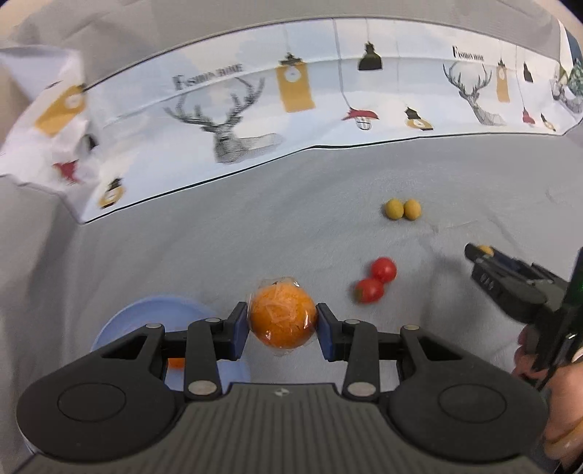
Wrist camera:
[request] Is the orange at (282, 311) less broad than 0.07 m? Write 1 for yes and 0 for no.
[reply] 1
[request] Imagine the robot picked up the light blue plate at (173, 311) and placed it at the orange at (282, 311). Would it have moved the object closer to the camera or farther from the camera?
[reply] closer
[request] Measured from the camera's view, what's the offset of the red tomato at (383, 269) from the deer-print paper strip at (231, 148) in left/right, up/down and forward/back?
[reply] right by 0.204 m, down by 0.195 m, back by 0.154 m
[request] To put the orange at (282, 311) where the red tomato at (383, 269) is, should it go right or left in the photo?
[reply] right
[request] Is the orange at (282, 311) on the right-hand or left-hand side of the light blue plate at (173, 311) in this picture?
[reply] right
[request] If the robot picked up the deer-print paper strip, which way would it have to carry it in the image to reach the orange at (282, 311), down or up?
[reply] down
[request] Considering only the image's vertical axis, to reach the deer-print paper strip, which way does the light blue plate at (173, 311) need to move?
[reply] up
